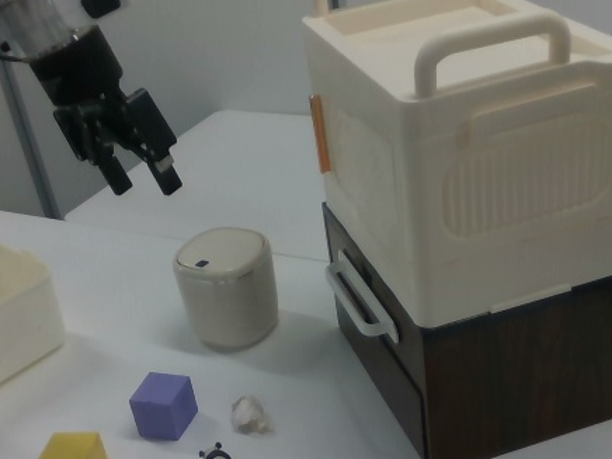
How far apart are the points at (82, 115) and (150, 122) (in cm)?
9.5
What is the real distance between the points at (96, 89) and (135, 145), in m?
0.062
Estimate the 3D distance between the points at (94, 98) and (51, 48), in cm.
5.8
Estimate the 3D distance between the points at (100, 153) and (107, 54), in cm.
12.4
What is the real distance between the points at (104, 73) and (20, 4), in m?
0.092
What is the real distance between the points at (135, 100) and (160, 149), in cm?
5.0
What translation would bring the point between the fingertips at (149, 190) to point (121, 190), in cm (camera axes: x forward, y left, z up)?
2.7, 3.5, 0.4
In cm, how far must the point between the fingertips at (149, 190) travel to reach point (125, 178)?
4.6
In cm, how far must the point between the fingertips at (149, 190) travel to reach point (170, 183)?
5.7
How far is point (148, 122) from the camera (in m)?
0.794
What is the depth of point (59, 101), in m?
0.802
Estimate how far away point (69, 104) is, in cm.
79.9
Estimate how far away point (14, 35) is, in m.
0.764
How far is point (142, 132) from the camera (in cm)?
79.6
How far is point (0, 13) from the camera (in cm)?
75.3
